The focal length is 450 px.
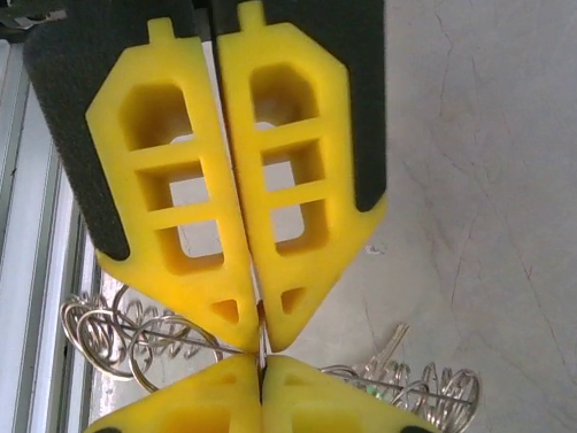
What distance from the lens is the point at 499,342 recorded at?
0.868 ft

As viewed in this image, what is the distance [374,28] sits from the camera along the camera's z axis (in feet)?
0.239

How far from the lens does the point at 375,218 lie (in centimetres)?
8.6

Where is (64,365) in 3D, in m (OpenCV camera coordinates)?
(-0.126, 0.084, 0.245)

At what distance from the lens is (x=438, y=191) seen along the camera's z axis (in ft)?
0.955

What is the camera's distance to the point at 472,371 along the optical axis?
259 millimetres

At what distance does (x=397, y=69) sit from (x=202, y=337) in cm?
22.0

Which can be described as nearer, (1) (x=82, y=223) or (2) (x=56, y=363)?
(2) (x=56, y=363)

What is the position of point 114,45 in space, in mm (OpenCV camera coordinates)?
(-27, -26, 67)

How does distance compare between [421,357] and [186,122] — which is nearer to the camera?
[186,122]

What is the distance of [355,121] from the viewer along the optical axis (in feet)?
0.255

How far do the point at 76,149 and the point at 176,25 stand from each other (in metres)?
0.025

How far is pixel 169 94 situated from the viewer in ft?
0.241

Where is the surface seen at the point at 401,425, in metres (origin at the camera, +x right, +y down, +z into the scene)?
(0.016, 0.030, 0.065)

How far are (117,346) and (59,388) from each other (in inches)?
1.49

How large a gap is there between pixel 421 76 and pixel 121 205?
0.286 meters

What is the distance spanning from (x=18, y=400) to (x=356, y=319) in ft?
0.636

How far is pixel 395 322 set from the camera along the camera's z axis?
0.868ft

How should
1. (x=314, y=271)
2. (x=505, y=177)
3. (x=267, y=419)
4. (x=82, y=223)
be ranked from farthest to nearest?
(x=505, y=177), (x=82, y=223), (x=314, y=271), (x=267, y=419)

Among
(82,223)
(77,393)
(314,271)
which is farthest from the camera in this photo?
(82,223)

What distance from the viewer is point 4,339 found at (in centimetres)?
24.7

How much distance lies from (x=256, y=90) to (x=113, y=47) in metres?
0.024

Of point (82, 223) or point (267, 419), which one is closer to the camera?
point (267, 419)
